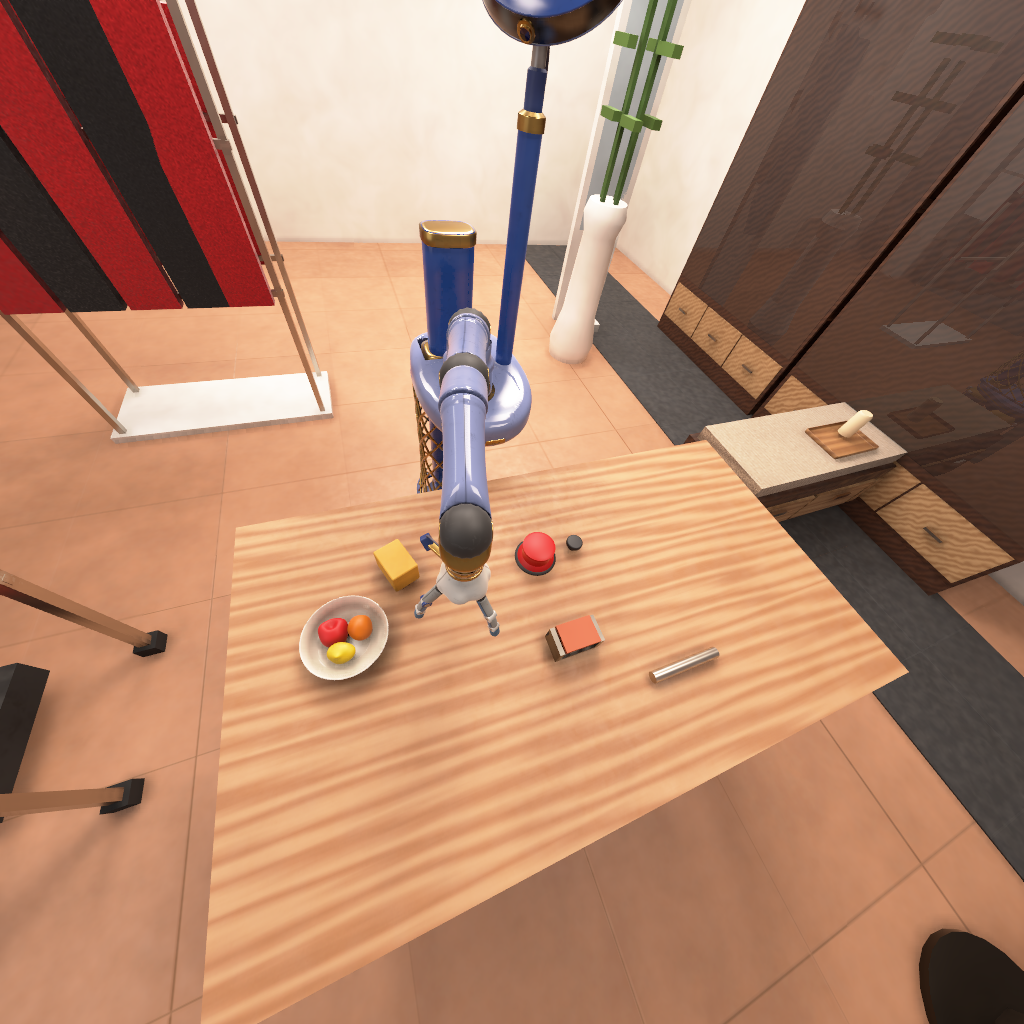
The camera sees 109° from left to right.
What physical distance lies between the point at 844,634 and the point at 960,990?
133.5 cm

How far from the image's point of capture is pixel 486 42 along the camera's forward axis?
9.895ft

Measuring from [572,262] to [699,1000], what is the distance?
13.235 feet

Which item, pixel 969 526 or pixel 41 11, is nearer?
pixel 41 11

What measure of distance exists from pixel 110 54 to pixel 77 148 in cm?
30.2

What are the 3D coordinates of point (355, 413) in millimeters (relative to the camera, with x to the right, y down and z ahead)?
(-1012, -637, 2339)

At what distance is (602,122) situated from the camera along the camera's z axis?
2.353 m

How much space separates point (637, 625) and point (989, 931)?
185.4 cm

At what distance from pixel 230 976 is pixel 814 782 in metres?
1.932

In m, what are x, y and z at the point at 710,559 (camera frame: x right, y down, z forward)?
(0.564, 0.135, 1.027)

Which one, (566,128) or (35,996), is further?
(566,128)

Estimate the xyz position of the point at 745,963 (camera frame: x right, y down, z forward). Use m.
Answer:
(0.741, 1.433, 1.149)

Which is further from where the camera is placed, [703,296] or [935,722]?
[703,296]

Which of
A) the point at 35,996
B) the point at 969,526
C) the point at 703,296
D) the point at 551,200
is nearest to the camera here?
the point at 35,996

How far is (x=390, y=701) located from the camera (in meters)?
0.726

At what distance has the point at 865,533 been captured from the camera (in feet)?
7.516

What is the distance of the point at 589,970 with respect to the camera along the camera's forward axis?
1098 millimetres

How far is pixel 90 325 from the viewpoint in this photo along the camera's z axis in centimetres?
250.2

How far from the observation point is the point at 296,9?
2.605m

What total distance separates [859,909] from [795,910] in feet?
0.795

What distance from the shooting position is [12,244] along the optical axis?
1.305m

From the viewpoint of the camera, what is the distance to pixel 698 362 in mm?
3189

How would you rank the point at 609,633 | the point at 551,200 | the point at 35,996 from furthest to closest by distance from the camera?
1. the point at 551,200
2. the point at 35,996
3. the point at 609,633
